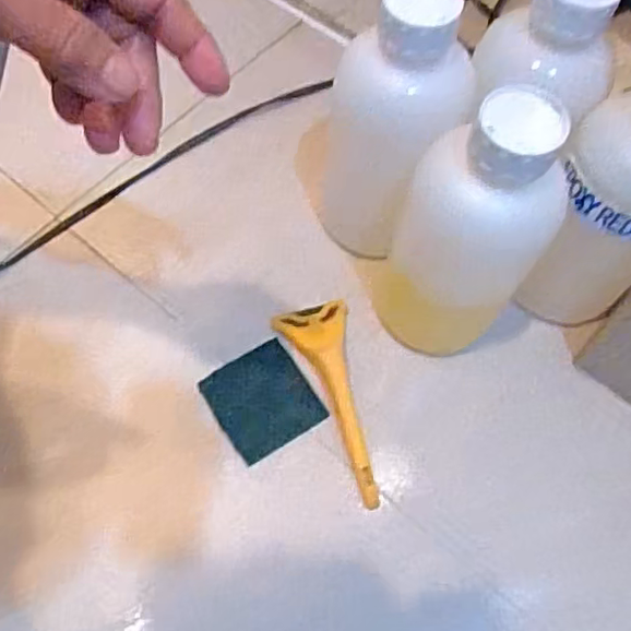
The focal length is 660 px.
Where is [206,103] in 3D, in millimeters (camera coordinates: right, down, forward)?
(-105, -206, 627)

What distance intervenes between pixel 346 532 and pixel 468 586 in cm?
9.0

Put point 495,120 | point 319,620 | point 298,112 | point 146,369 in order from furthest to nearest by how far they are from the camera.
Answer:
1. point 298,112
2. point 146,369
3. point 319,620
4. point 495,120

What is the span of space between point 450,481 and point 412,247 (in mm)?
180

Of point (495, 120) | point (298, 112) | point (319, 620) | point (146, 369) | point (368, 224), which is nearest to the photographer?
point (495, 120)

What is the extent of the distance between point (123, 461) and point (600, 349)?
0.383m

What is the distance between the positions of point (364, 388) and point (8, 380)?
0.277m

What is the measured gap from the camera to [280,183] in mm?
603

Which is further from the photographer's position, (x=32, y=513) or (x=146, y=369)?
(x=146, y=369)

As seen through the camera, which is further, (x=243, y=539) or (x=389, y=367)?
(x=389, y=367)

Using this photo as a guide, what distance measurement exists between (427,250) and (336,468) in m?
0.177

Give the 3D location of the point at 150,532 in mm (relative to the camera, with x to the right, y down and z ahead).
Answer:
(-119, 155, 466)

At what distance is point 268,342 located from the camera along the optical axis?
1.723ft

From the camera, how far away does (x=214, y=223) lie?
1.912 feet

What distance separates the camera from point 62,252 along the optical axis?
553 mm

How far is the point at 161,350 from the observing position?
0.521 meters

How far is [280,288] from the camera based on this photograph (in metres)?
0.552

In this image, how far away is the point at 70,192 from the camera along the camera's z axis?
584 mm

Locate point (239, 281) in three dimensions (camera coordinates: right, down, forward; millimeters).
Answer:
(-65, -30, 554)

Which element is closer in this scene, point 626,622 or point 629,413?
point 626,622

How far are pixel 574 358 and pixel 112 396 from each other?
368 mm

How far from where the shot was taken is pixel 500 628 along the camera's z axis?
0.447 meters

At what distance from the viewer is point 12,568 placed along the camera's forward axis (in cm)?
45.1
